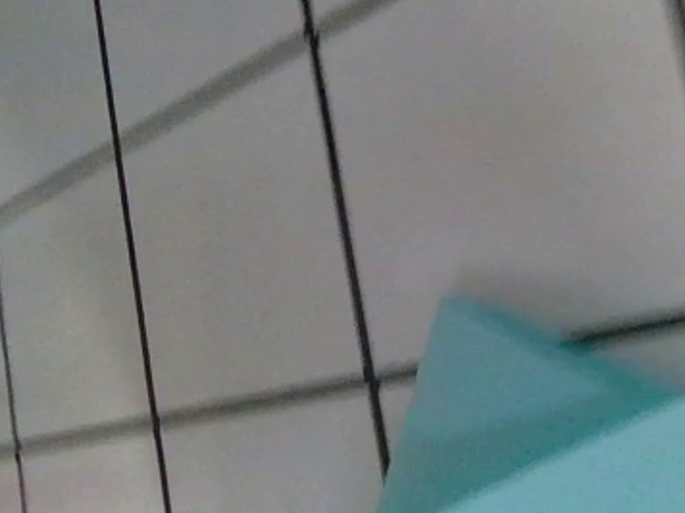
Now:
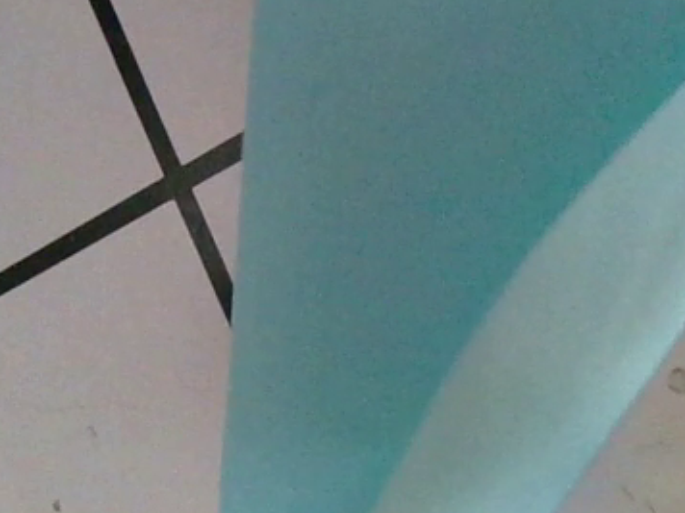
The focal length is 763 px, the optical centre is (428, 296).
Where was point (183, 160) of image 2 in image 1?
[376, 373]
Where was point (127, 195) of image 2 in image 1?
[342, 375]
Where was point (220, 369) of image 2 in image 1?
[369, 502]
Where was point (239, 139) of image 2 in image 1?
[409, 373]
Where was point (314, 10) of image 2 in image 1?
[466, 316]
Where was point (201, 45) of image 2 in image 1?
[400, 312]
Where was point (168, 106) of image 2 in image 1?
[374, 340]
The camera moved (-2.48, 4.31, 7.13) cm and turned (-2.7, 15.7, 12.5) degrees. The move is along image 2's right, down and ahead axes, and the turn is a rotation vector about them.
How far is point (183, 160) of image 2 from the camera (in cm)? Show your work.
In image 1: (376, 373)
Lens distortion: small
With the camera's turn undone = (376, 373) rotated by (2.7, -15.7, -12.5) degrees = (174, 374)
Parallax in y = 374 - 160 = 214 px
Pixels from centre = 374 - 296 = 78 px
Depth = (focal length * move down - pixels from centre * move ahead) / parallax = (763 * 4.31 - 78 * 7.13) / 214 = (3288.53 - 556.14) / 214 = 2732.39 / 214 = 12.8 cm
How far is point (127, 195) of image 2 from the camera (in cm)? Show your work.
In image 1: (342, 375)
Lens distortion: small
With the camera's turn undone = (342, 375) rotated by (2.7, -15.7, -12.5) degrees = (138, 385)
Parallax in y = 385 - 195 = 190 px
Pixels from centre = 385 - 296 = 89 px
Depth = (focal length * move down - pixels from centre * move ahead) / parallax = (763 * 4.31 - 89 * 7.13) / 190 = (3288.53 - 634.57) / 190 = 2653.96 / 190 = 14.0 cm
